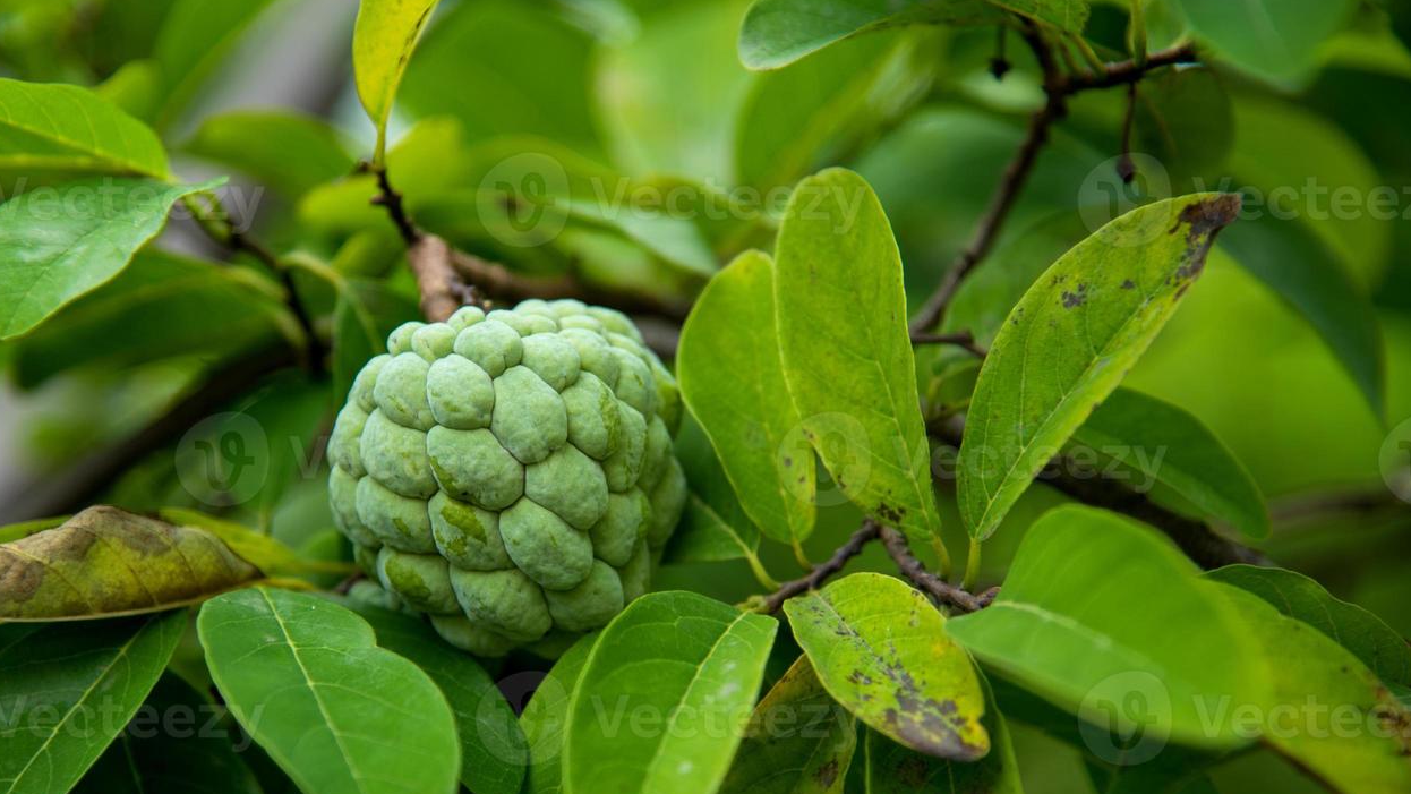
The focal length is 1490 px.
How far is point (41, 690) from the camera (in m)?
0.313
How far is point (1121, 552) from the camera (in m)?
0.249
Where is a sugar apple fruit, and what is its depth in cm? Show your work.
Location: (509, 470)
Edges: (359, 547), (675, 387)
Span in pixels = √((675 - 359)² + (547 - 387)²) = 354 px
Physical span ≈ 7.6 cm
Distance from the camera = focal length · physical span / span in pixels = 1490 · 7.6 / 354 = 32.0 cm
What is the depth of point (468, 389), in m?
0.310
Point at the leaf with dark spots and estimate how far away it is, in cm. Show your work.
Location: (1078, 344)
Edges: (958, 504), (1194, 195)
Span in pixels = √((1194 - 958)² + (504 - 195)²) = 389 px
Physical span ≈ 7.7 cm
Distance from the camera = focal length · physical span / span in pixels = 1490 · 7.7 / 389 = 29.5 cm
